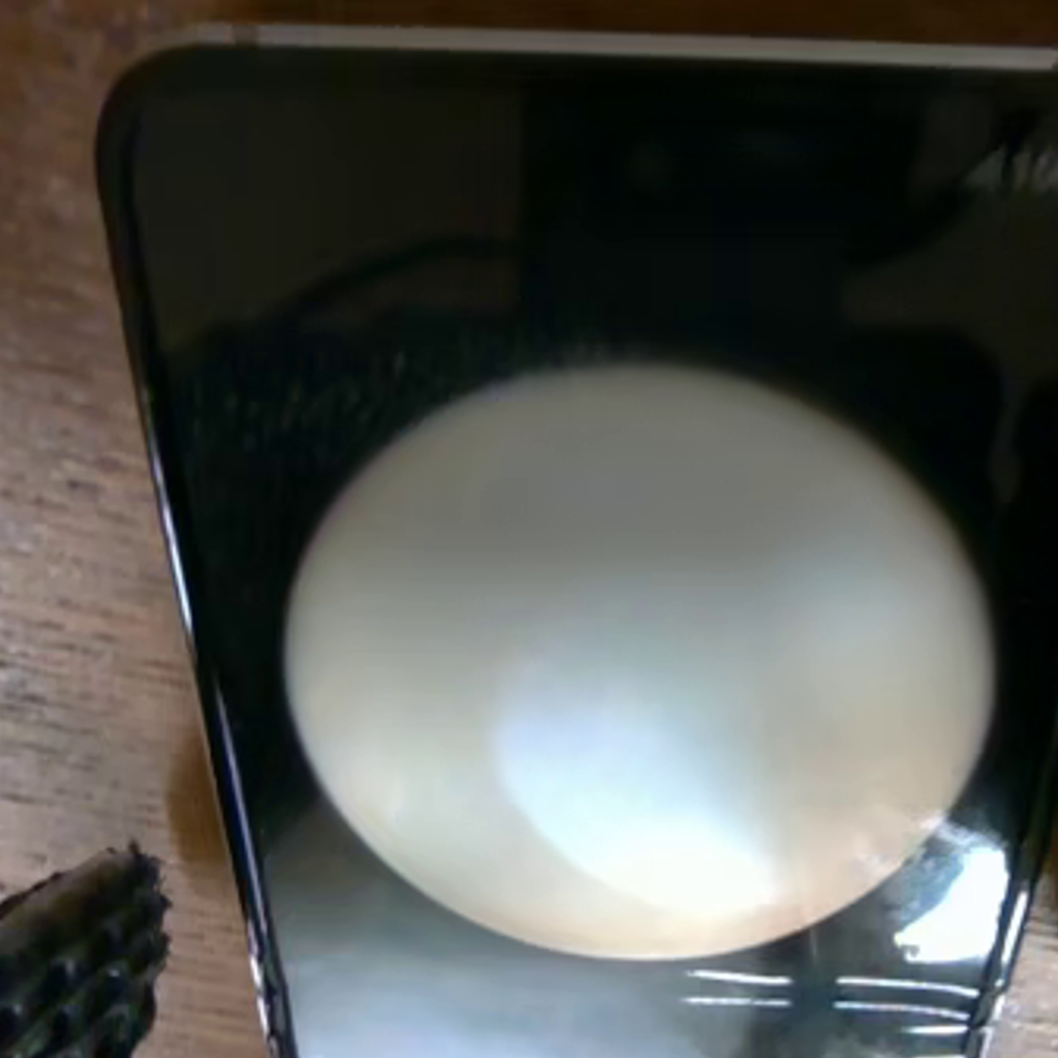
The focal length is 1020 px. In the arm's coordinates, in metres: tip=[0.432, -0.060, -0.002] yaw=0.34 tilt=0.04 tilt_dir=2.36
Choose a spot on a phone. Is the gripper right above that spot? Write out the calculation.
Phone: at (437, 215)
Spot straight below the gripper: (641, 927)
Gap right in the picture ≈ -0.013 m
Gap up in the picture ≈ 0.064 m
Picture right, in the arm's axes = (cos(yaw), sin(yaw)) = (cos(0.34), sin(0.34)) = (0.943, 0.333)
Picture up, in the arm's axes = (-sin(yaw), cos(yaw)) = (-0.333, 0.943)
Move = gap right * picture right + gap up * picture up = -0.013 * (0.943, 0.333) + 0.064 * (-0.333, 0.943) = (-0.034, 0.056) m
New position = tip + move = (0.432, -0.060) + (-0.034, 0.056) = (0.398, -0.004) m
Length of the move = sqrt((-0.034)^2 + 0.056^2) = 0.066 m
Lined up (within 0.02 m)? 0.066 >= 0.02, so no
